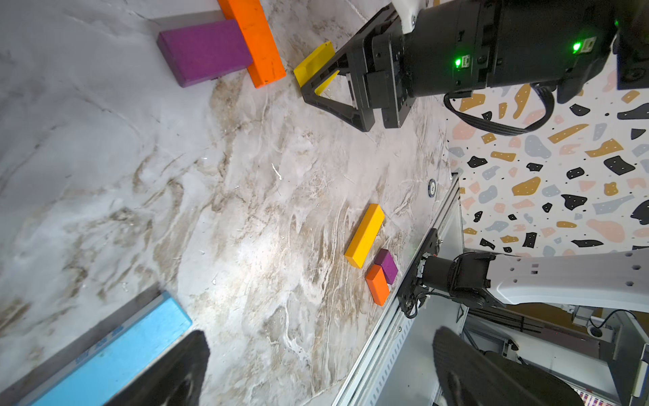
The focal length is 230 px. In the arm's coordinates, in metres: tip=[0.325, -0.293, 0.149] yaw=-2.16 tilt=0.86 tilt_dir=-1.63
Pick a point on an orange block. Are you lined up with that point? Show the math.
Orange block: pixel (375, 278)
Going straight down, the gripper lands at: (206, 267)
Offset right in the picture ≈ 0.240 m
Offset up in the picture ≈ -0.067 m
Picture right, in the arm's axes = (cos(yaw), sin(yaw)) = (cos(-2.16), sin(-2.16)) = (-0.556, -0.831)
Picture up, in the arm's axes = (-sin(yaw), cos(yaw)) = (0.831, -0.556)
Move = offset right × picture right + offset up × picture up = 0.240 × (-0.556, -0.831) + (-0.067) × (0.831, -0.556) = (-0.189, -0.162) m
New position = tip + move = (0.325, -0.293) + (-0.189, -0.162) = (0.136, -0.455) m
Distance to move = √((-0.189)² + (-0.162)²) = 0.249 m
Lined up (within 0.02 m)? 0.249 ≥ 0.02, so no
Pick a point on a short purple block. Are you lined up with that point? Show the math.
Short purple block: pixel (384, 260)
Going straight down, the gripper lands at: (206, 267)
Offset right in the picture ≈ 0.265 m
Offset up in the picture ≈ -0.045 m (measured in the arm's xy plane; from this camera angle, the point appears above the landing spot)
Picture right, in the arm's axes = (cos(yaw), sin(yaw)) = (cos(-2.16), sin(-2.16)) = (-0.556, -0.831)
Picture up, in the arm's axes = (-sin(yaw), cos(yaw)) = (0.831, -0.556)
Move = offset right × picture right + offset up × picture up = 0.265 × (-0.556, -0.831) + (-0.045) × (0.831, -0.556) = (-0.185, -0.195) m
New position = tip + move = (0.325, -0.293) + (-0.185, -0.195) = (0.140, -0.488) m
Distance to move = √((-0.185)² + (-0.195)²) = 0.269 m
Lined up (within 0.02 m)? 0.269 ≥ 0.02, so no
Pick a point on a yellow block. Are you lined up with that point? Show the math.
Yellow block: pixel (366, 234)
Going straight down, the gripper lands at: (206, 267)
Offset right in the picture ≈ 0.210 m
Offset up in the picture ≈ 0.001 m
Picture right, in the arm's axes = (cos(yaw), sin(yaw)) = (cos(-2.16), sin(-2.16)) = (-0.556, -0.831)
Picture up, in the arm's axes = (-sin(yaw), cos(yaw)) = (0.831, -0.556)
Move = offset right × picture right + offset up × picture up = 0.210 × (-0.556, -0.831) + 0.001 × (0.831, -0.556) = (-0.116, -0.175) m
New position = tip + move = (0.325, -0.293) + (-0.116, -0.175) = (0.209, -0.468) m
Distance to move = √((-0.116)² + (-0.175)²) = 0.210 m
Lined up (within 0.02 m)? 0.210 ≥ 0.02, so no
